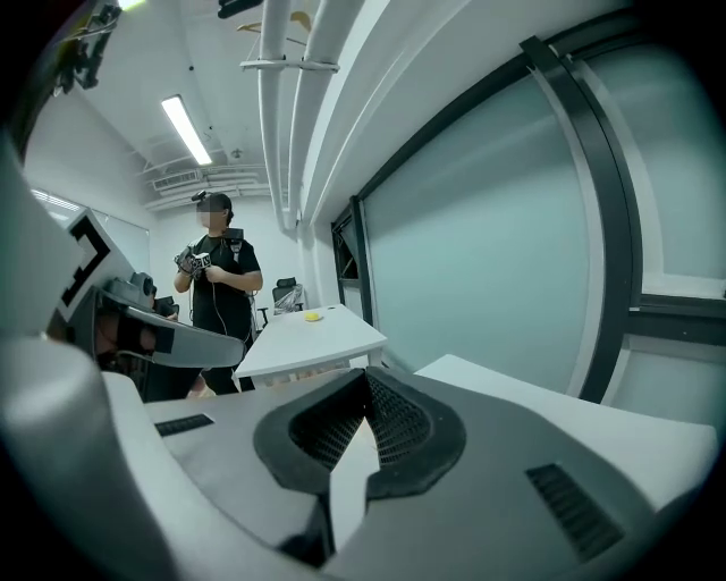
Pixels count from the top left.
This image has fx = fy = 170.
### Give the depth of the spot at (499, 297) relative to the camera. (in centimetres)
57.5 cm.

### What's the camera's distance to the spot at (357, 296) in centimetres?
208.0 cm.

### Tell me by how much the spot at (404, 219) is farther from the camera than the spot at (462, 312). (in centimetres)
28.5 cm.

### Compute the depth of the spot at (334, 279) in camera coordinates. (in centimetres)
248.6 cm.

### Is the spot at (522, 303) further away from the camera than the spot at (295, 191)? Reply YES or NO.
NO.

### In the actual world, the spot at (334, 279) is how far from the spot at (462, 312) in centimetres?
196.9 cm.

